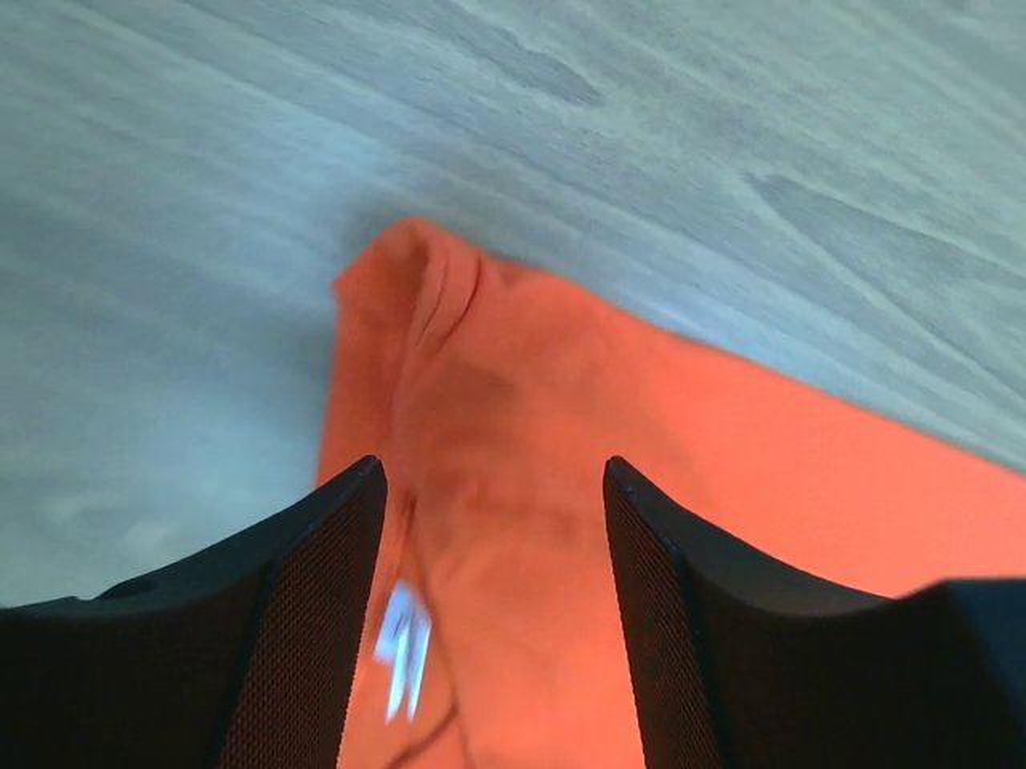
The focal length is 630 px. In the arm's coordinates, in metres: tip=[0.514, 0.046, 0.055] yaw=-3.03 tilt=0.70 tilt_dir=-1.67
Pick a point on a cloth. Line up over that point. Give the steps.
Cloth: pixel (492, 383)
Spot straight below the gripper: (473, 432)
Error right in the image ≈ 0.006 m
Error up in the image ≈ 0.015 m
Image right, in the arm's axes = (cos(yaw), sin(yaw)) = (cos(-3.03), sin(-3.03)) = (-0.994, -0.111)
Image up, in the arm's axes = (-sin(yaw), cos(yaw)) = (0.111, -0.994)
Move = error right * image right + error up * image up = 0.006 * (-0.994, -0.111) + 0.015 * (0.111, -0.994) = (-0.004, -0.016) m
Target = tip + move = (0.514, 0.046) + (-0.004, -0.016) = (0.510, 0.030) m
Length of the move = sqrt((-0.004)^2 + (-0.016)^2) = 0.016 m
Lined up already (within 0.02 m)? 0.016 < 0.02, so yes
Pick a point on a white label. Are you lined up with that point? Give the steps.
White label: pixel (404, 636)
Spot straight below the gripper: (473, 432)
Error right in the image ≈ -0.022 m
Error up in the image ≈ -0.065 m
Image right, in the arm's axes = (cos(yaw), sin(yaw)) = (cos(-3.03), sin(-3.03)) = (-0.994, -0.111)
Image up, in the arm's axes = (-sin(yaw), cos(yaw)) = (0.111, -0.994)
Move = error right * image right + error up * image up = -0.022 * (-0.994, -0.111) + (-0.065) * (0.111, -0.994) = (0.015, 0.067) m
Target = tip + move = (0.514, 0.046) + (0.015, 0.067) = (0.529, 0.113) m
Length of the move = sqrt(0.015^2 + 0.067^2) = 0.069 m
Lined up (within 0.02 m)? 0.069 >= 0.02, so no
